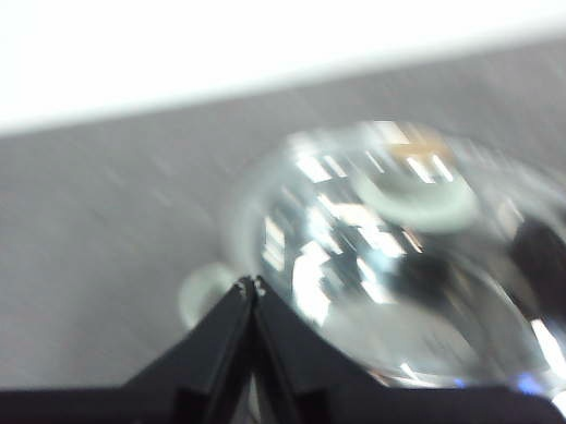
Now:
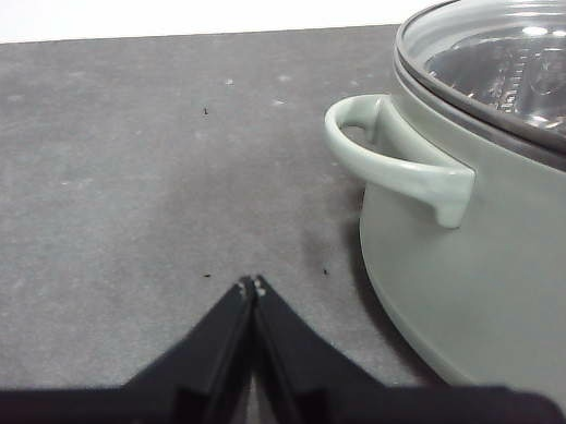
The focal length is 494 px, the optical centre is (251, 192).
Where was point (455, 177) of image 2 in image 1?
hidden
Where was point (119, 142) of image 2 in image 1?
[24, 264]
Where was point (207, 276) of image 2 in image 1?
hidden
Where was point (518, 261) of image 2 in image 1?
hidden
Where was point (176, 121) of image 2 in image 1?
[74, 232]
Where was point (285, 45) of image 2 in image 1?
[165, 125]
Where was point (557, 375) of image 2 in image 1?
out of view
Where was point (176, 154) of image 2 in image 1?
[78, 270]
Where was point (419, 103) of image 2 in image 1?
hidden
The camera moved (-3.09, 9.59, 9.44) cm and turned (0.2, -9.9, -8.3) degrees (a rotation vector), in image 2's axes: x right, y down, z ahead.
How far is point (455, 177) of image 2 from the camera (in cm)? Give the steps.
Same point in image 1: hidden, so can't triangulate
Depth by eye ~ 17.1 cm
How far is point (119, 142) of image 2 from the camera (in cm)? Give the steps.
Same point in image 1: (24, 264)
Lens distortion: small
Without the rotation = (24, 264) rotated by (-0.2, 9.9, 8.3) degrees = (113, 236)
Disparity in y = 236 - 142 = 94 px
Pixels from centre = 236 - 192 = 44 px
Depth = (focal length * move down - pixels from centre * move ahead) / disparity = (494 * 9.59 - 44 * 9.44) / 94 = (4737.46 - 415.36) / 94 = 4322.1 / 94 = 46.0 cm
